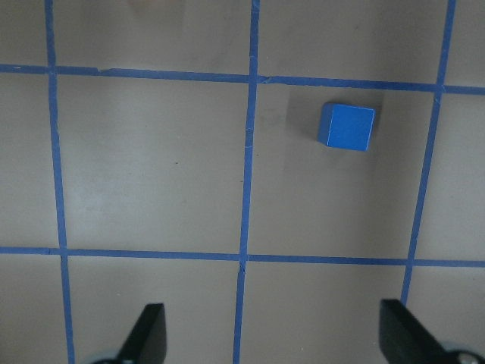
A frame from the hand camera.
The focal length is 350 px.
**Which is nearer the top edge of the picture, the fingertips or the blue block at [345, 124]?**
The blue block at [345, 124]

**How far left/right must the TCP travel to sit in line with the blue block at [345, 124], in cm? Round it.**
Right by 10 cm

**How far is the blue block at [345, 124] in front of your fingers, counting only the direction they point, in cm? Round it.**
26 cm

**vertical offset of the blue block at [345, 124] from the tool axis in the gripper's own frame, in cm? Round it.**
Up by 10 cm

